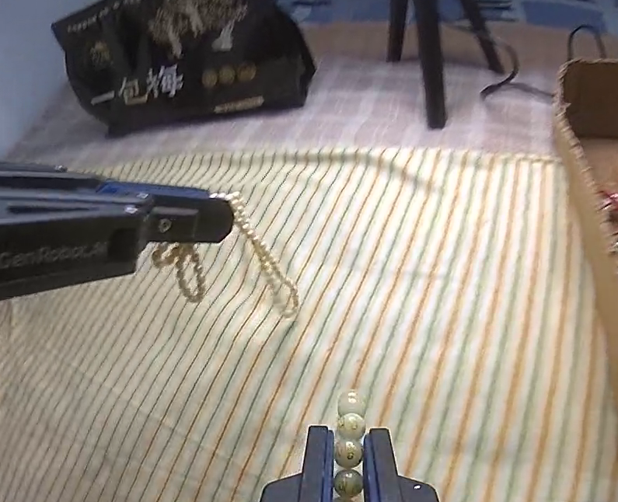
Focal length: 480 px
<question>Judging from the image, how far is pixel (88,300) from pixel (567,413)?
A) 17.8 centimetres
B) 30.7 centimetres</question>
<answer>B)</answer>
<question>Identify whichever of pixel (398,446) and pixel (461,309) lies farther from the camera.
A) pixel (461,309)
B) pixel (398,446)</question>
<answer>A)</answer>
<question>How far does the camera sit from pixel (149,374)?
A) 14.2 centimetres
B) 26.0 centimetres</question>
<answer>B)</answer>
<question>Quick one: depth of pixel (523,318)?
A) 11.4 centimetres
B) 22.4 centimetres</question>
<answer>B)</answer>
<question>how much deeper in the frame is pixel (88,300) than pixel (567,413)
A) 12.9 centimetres
B) 6.5 centimetres</question>
<answer>A)</answer>
<question>depth of pixel (272,326)
A) 26.0 centimetres
B) 41.7 centimetres</question>
<answer>A)</answer>
